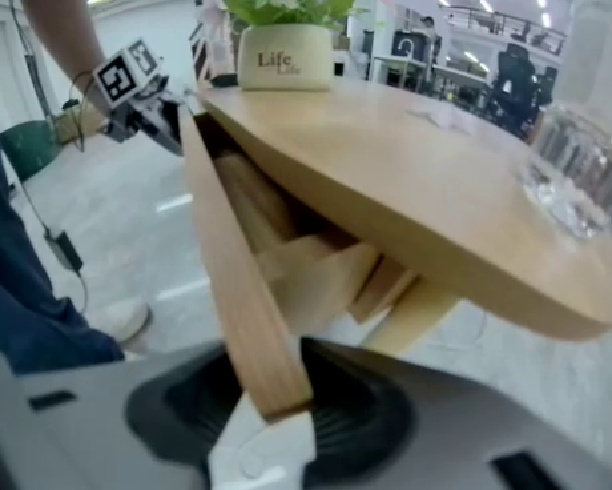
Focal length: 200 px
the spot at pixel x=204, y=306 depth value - 0.483 m
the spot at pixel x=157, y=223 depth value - 0.676 m
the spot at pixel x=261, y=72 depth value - 0.191 m
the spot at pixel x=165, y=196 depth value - 0.810 m
